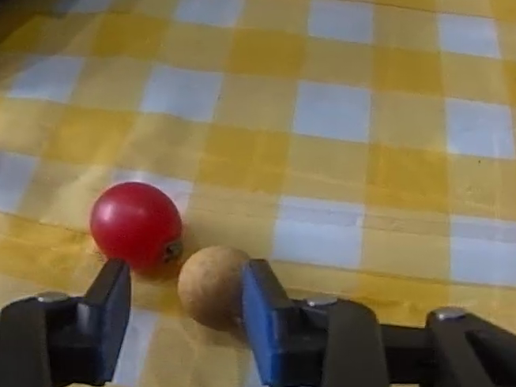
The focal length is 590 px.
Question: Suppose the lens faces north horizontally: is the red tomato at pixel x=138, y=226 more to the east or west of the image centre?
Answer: West.

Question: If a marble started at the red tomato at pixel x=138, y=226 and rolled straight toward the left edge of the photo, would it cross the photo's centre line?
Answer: No.

